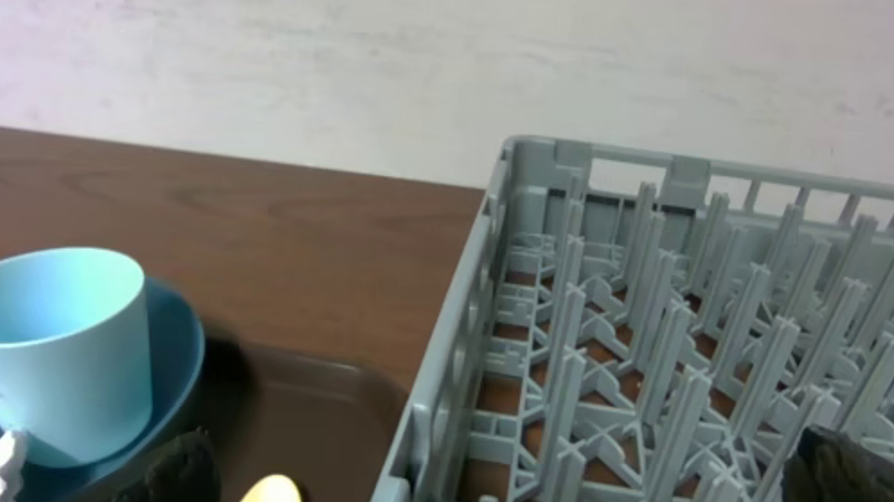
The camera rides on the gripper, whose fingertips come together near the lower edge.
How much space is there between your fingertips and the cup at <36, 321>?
0.280 m

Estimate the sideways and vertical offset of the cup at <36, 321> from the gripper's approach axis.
left by 0.217 m; down by 0.066 m

